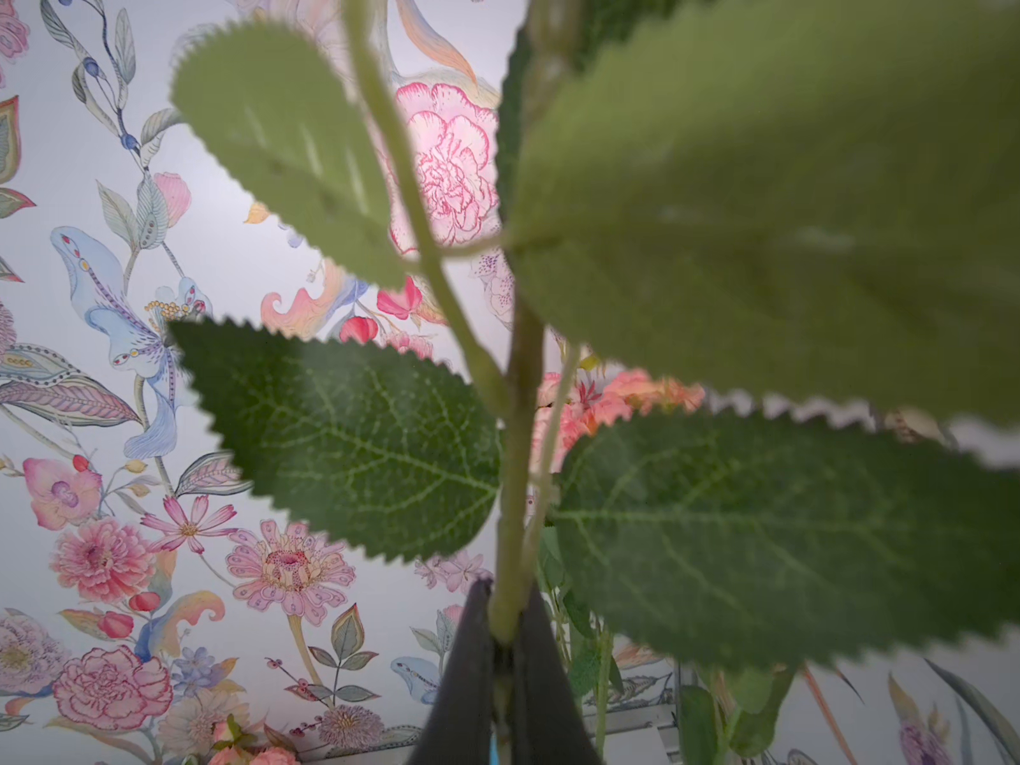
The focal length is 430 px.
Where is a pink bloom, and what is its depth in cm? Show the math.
Position in the image: (111, 692)
Edges: (54, 695), (169, 682)
Size in pixels = sqrt((169 - 54)^2 + (695 - 682)^2) = 116 px
Real size: about 15.1 cm
Depth = focal length * real size / size in pixels = 430 * 15.1 / 116 = 56.0 cm
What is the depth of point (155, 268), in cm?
43.0
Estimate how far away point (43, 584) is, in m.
0.52
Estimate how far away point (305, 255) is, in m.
0.43
